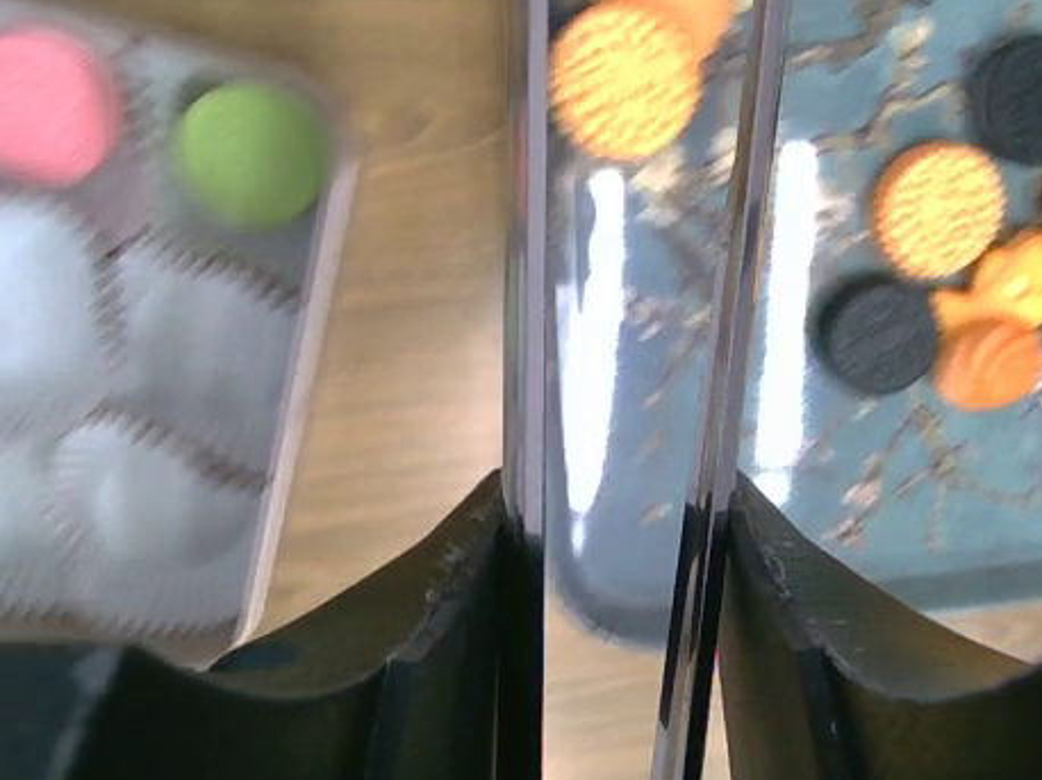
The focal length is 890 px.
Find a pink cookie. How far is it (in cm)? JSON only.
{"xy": [35, 96], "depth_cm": 25.4}
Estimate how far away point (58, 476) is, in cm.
27.4
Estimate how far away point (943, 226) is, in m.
0.321
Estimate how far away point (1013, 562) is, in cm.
38.9
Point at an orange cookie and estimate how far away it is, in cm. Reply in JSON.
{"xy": [622, 69], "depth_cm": 27.6}
